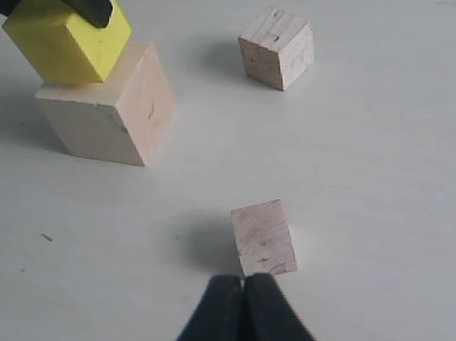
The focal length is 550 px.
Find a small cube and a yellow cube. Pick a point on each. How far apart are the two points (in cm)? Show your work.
Small cube: at (276, 45), depth: about 49.6 cm
Yellow cube: at (69, 51), depth: about 41.8 cm
Difference in the image plane: about 16.3 cm
Depth difference = 49.6 - 41.8 = 7.8 cm
Distance = sqrt(difference in the image plane^2 + depth difference^2) = sqrt(16.3^2 + 7.8^2) = 18.1 cm
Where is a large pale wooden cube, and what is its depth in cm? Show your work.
Position in the image: (114, 120)
Edge pixels: (62, 141), (169, 88)
Size in pixels = sqrt((169 - 62)^2 + (141 - 88)^2) = 119 px
True size: about 10.8 cm
Distance from the camera = focal length * true size / size in pixels = 550 * 10.8 / 119 = 49.9 cm
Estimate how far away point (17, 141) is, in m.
0.553
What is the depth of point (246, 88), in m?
0.541
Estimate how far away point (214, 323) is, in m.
0.094
